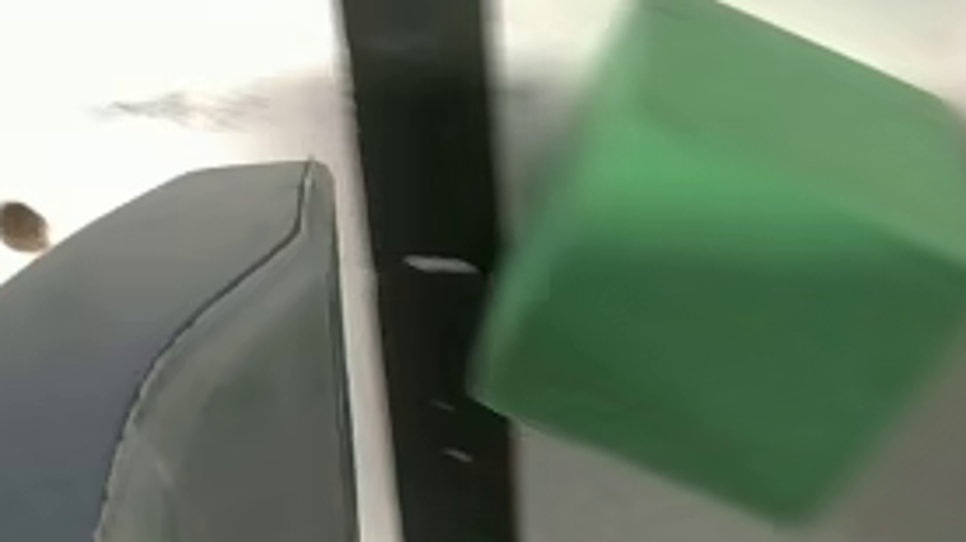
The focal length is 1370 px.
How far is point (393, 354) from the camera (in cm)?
20.0
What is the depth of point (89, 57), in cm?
18.4
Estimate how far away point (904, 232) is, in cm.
12.9
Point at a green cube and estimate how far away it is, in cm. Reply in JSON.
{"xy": [757, 250], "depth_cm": 13.3}
